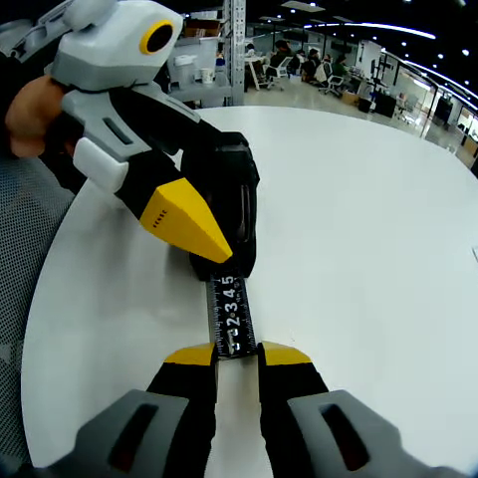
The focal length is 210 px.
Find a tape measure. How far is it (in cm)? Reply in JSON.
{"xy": [228, 306], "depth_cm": 13.0}
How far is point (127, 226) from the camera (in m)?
0.19
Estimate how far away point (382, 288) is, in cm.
14.2
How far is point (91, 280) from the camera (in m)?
0.15
